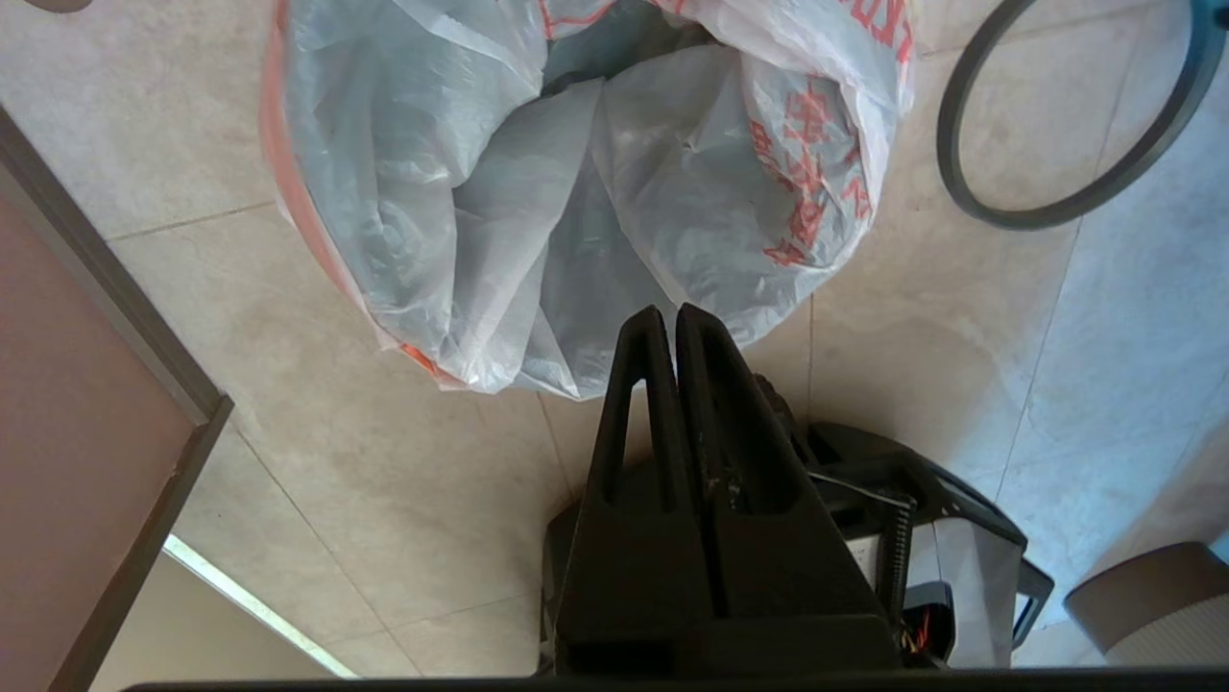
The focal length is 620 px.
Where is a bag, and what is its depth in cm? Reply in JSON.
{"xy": [561, 161], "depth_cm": 36.2}
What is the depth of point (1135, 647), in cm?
101.5
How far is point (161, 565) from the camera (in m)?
0.678
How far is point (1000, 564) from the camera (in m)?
0.562
